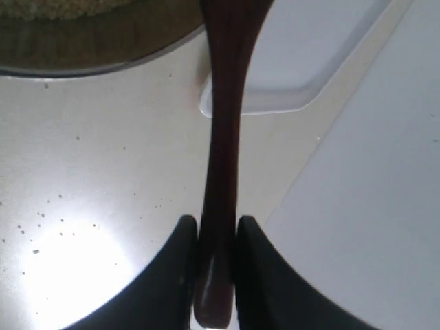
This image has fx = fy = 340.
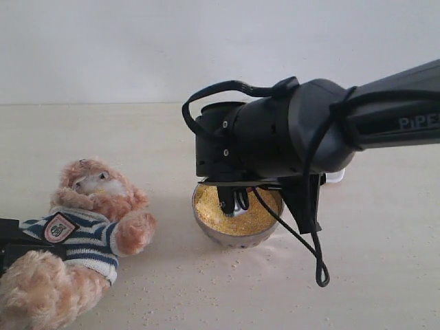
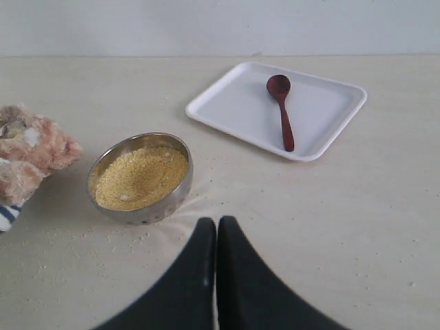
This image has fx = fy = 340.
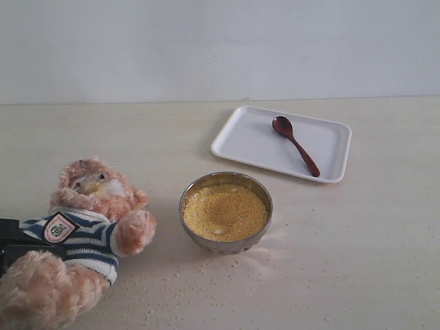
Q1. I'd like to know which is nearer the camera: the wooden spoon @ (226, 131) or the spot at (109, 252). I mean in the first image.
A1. wooden spoon @ (226, 131)

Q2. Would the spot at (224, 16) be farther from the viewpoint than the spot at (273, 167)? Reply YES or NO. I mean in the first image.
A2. NO

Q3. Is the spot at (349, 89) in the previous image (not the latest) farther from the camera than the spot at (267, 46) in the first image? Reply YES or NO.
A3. YES

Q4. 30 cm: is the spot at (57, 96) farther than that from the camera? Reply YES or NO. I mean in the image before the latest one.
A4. YES

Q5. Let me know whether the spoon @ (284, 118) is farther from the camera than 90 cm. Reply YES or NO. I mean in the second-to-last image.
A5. NO

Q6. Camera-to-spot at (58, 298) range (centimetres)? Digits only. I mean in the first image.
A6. 39.8

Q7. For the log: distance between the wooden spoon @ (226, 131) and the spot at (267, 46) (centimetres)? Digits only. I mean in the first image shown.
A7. 19.9

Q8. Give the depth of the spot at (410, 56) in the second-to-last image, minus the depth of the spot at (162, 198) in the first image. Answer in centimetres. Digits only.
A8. 24.1

